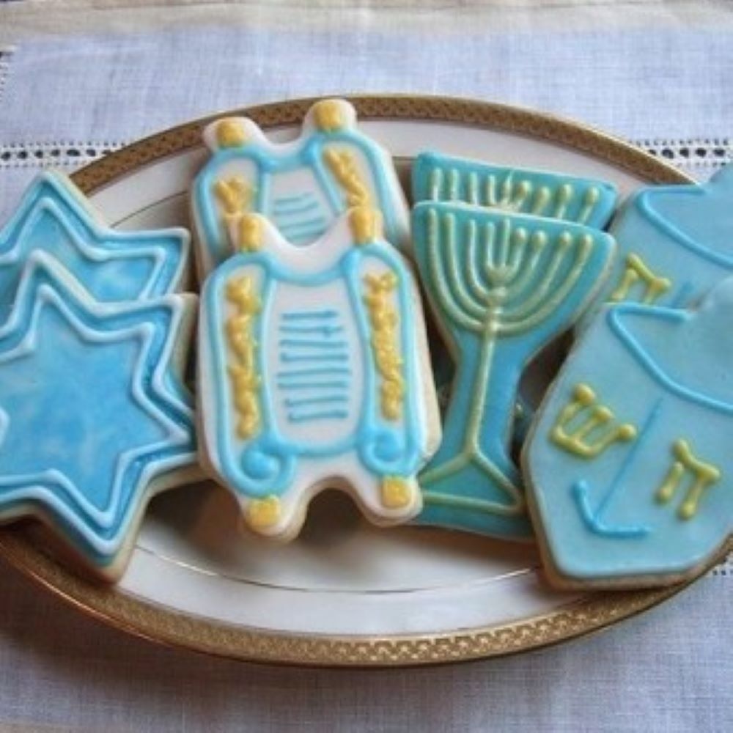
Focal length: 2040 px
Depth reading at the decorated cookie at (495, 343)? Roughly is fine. 65 centimeters
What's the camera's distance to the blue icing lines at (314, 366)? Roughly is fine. 64 centimeters
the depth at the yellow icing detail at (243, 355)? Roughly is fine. 64 centimeters
